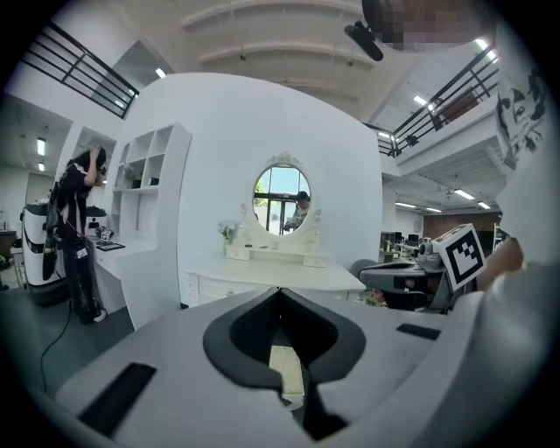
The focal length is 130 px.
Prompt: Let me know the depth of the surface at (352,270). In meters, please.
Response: ~1.005 m

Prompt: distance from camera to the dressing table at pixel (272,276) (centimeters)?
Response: ~66.4 cm

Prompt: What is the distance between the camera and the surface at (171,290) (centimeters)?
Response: ~101.4 cm

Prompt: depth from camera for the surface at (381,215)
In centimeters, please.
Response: ~101.5 cm

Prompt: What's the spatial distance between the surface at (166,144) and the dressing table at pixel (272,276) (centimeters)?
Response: ~134.4 cm

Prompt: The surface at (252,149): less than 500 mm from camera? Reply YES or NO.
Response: NO

